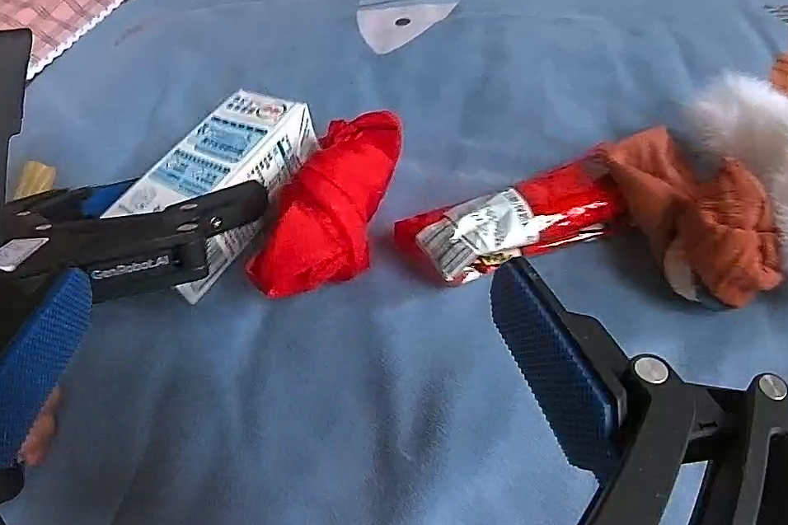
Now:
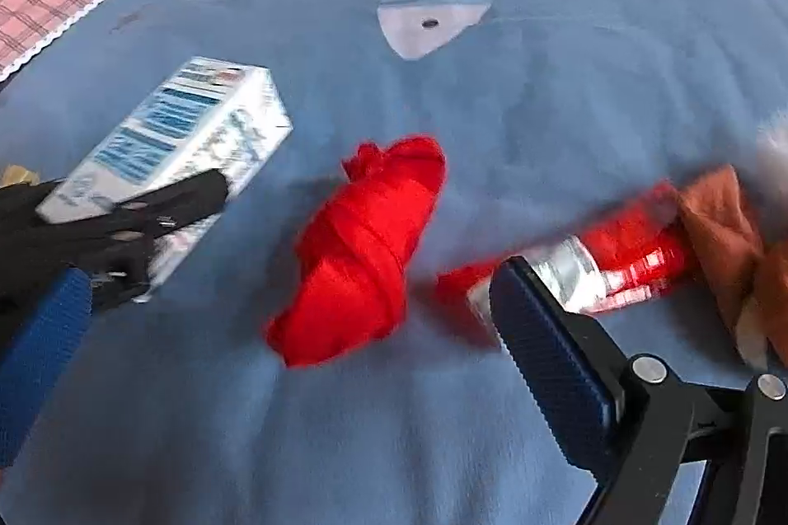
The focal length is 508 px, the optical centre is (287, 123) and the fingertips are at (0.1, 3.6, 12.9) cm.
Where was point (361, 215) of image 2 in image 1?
[327, 174]
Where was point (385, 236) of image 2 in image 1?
[350, 193]
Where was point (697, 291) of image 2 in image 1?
[627, 231]
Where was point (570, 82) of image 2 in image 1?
[525, 66]
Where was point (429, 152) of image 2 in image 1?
[389, 124]
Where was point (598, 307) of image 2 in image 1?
[531, 247]
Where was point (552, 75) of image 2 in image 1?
[509, 61]
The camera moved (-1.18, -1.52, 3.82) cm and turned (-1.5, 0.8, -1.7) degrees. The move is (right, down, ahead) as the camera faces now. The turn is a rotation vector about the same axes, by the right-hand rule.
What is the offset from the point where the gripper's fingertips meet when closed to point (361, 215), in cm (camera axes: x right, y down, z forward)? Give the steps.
Match in image 1: (327, 174)
Lens distortion: small
Corrected for the turn = (327, 174) rotated by (1.5, -0.8, 1.7) degrees = (318, 162)
Shift in y = 162 - 215 = -53 px
Pixels from centre = 162 - 123 = 39 px
Depth = (focal length * move down - pixels from centre * move ahead) / shift = (508 * (-1.52) - 39 * 3.82) / (-53) = (-772.16 - 148.98) / (-53) = -921.14 / (-53) = 17.4 cm
Right of the camera = (x - centre x) * depth / focal length = (361 - 287) * 17.4 / 508 = 2.5 cm
Down from the camera = (y - centre y) * depth / focal length = (215 - 123) * 17.4 / 508 = 3.2 cm
Offset = (right, down, depth) - fingertips = (2.5, 3.2, 17.4) - (0.1, 3.6, 12.9) = (2.4, -0.4, 4.5) cm
Between the fingers? no
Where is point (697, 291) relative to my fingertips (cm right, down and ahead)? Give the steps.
Match in image 1: (627, 231)
Lens distortion: too large to triangulate
Depth: about 12.9 cm
Right of the camera: about 14.6 cm
Down from the camera: about 6.0 cm
Offset = (right, down, depth) - fingertips = (14.6, 6.0, 12.9) - (0.1, 3.6, 12.9) = (14.5, 2.4, 0.0) cm
Between the fingers? no
